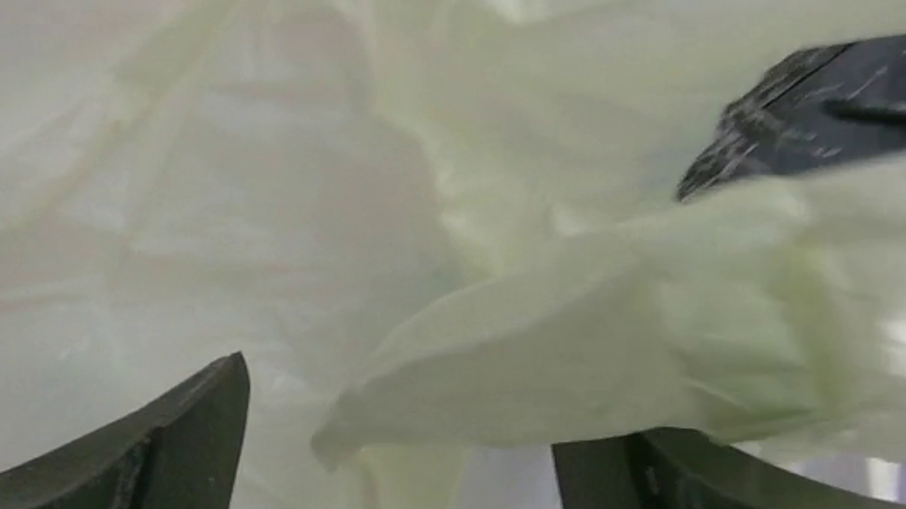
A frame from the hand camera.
the bag at (531,371) lateral offset (cm): right 2.0
